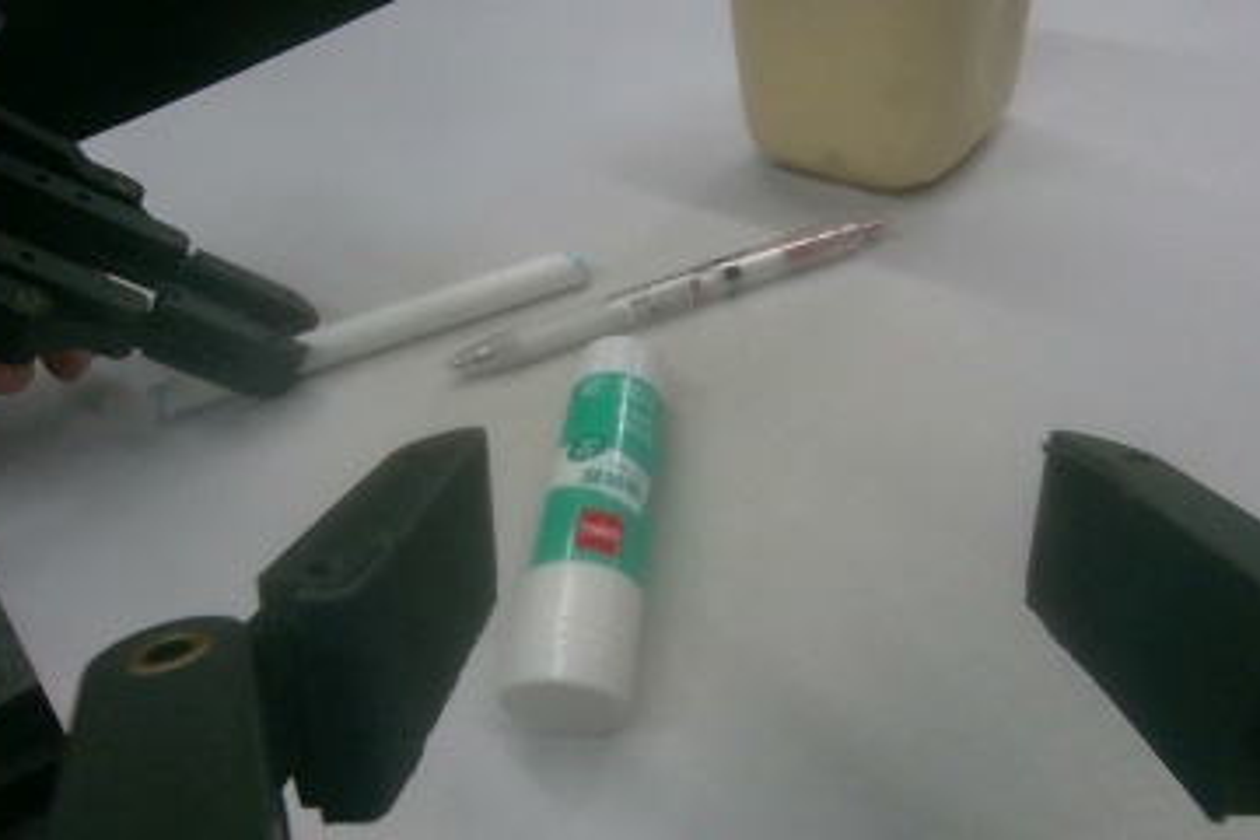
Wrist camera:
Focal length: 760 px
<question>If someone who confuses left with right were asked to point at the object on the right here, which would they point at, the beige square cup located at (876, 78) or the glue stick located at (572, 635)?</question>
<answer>the glue stick</answer>
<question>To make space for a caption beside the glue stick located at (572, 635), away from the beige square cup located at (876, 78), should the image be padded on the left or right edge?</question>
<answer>left</answer>
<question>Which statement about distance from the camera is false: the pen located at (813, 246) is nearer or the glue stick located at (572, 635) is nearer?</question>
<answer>the pen is nearer</answer>
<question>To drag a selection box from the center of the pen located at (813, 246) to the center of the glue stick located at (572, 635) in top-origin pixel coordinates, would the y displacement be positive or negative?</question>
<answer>positive</answer>
